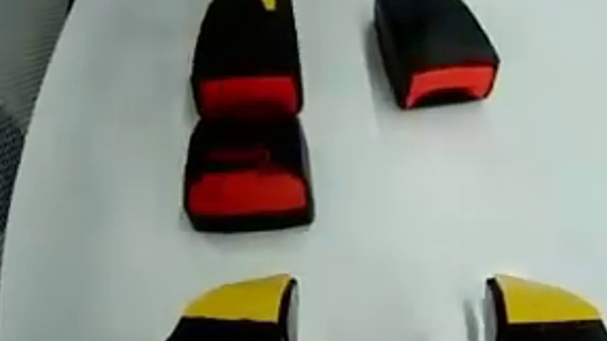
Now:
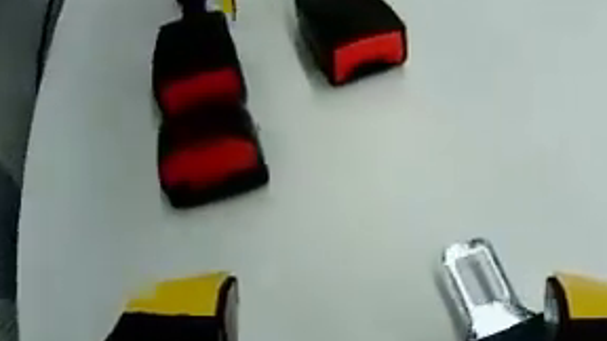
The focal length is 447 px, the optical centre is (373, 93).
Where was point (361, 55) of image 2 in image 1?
[441, 83]
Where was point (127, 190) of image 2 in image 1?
[144, 188]
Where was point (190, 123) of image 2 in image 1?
[230, 130]
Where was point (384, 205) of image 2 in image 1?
[438, 267]
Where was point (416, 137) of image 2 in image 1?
[484, 191]
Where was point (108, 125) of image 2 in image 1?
[133, 100]
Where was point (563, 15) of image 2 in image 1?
out of view
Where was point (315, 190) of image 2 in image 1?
[363, 235]
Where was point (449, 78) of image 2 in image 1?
[529, 125]
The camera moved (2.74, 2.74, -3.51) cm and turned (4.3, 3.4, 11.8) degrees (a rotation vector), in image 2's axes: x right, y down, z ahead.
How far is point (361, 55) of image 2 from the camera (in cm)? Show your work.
Match in image 1: (441, 83)
Lens distortion: small
With the camera's turn undone = (441, 83) rotated by (-4.3, -3.4, -11.8) degrees = (414, 105)
Parallax in x = 414 - 361 = 53 px
Pixels from centre = 414 - 373 = 41 px
Depth = (focal length · move right - pixels from centre · move ahead) / parallax = (447 · 2.74 - 41 · (-3.51)) / 53 = (1224.78 - (-143.91)) / 53 = 1368.69 / 53 = 25.8 cm
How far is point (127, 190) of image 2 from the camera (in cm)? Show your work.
Match in image 1: (144, 188)
Lens distortion: too large to triangulate
Estimated depth ≈ 20.7 cm
